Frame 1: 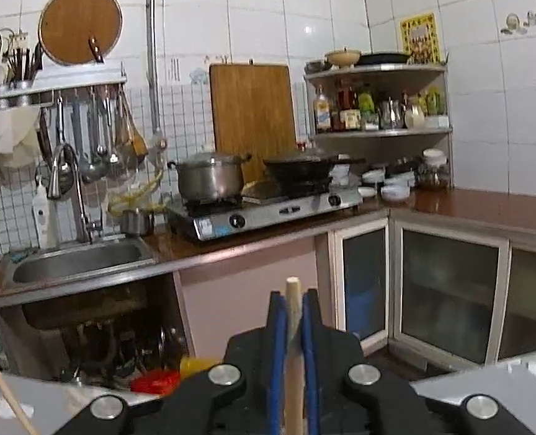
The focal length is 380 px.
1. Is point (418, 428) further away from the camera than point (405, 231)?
no
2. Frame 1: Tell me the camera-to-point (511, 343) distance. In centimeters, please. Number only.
114
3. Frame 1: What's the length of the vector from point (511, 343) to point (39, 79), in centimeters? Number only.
206
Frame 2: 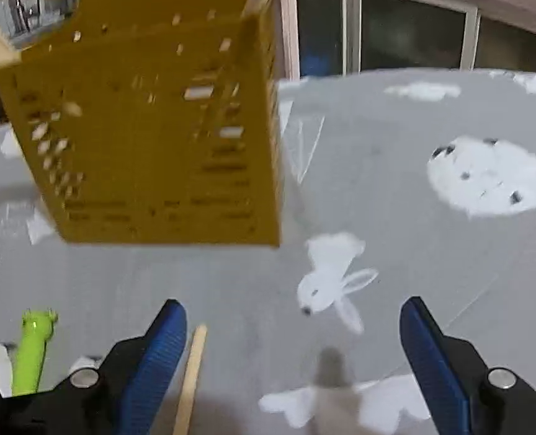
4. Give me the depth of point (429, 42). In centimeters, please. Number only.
115
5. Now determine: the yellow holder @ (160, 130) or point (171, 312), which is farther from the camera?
yellow holder @ (160, 130)
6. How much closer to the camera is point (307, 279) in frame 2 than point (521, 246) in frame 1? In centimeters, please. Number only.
83
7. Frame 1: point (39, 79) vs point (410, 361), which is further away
point (410, 361)
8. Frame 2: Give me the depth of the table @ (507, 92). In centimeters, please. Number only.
35
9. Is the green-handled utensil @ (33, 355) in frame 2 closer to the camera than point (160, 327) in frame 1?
yes
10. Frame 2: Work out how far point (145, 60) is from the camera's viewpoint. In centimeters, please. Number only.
16
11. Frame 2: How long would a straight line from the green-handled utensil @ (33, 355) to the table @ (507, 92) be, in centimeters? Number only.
48
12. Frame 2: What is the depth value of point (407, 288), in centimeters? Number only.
19
